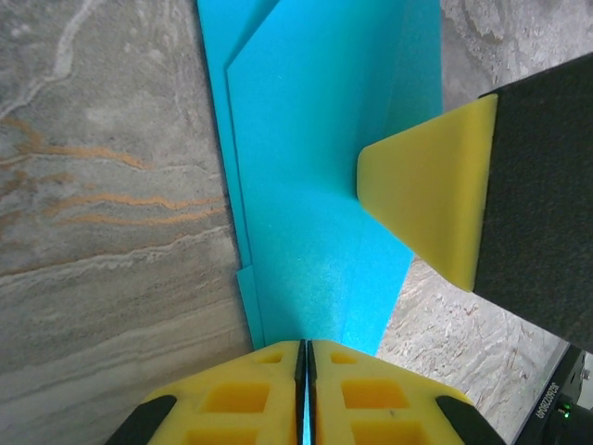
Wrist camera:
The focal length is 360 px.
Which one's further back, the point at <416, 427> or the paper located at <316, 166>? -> paper located at <316, 166>
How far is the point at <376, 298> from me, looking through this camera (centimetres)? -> 12.0
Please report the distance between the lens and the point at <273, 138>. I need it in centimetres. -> 8.4
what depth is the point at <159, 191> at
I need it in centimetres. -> 7.0
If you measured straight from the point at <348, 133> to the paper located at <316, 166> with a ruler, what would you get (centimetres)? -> 1.5
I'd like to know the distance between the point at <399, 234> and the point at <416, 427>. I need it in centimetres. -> 3.9
